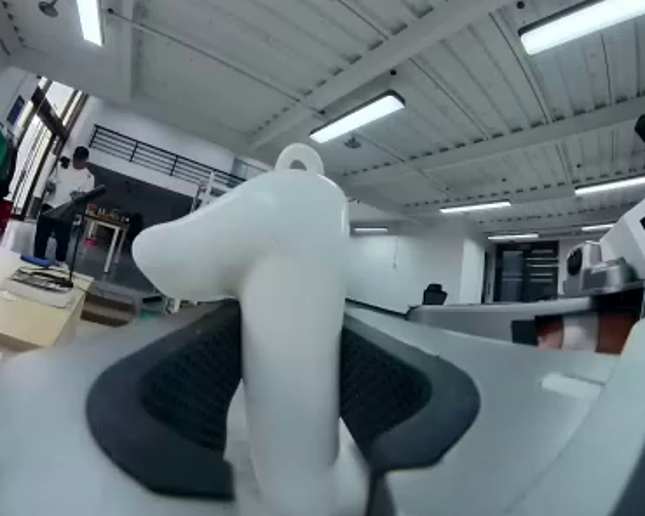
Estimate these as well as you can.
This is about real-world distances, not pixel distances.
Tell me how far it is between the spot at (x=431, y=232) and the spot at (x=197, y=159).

about 595.5 cm

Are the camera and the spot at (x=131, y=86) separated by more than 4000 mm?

no

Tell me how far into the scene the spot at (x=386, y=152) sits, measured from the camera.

about 355.9 cm

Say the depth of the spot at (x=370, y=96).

about 231.6 cm

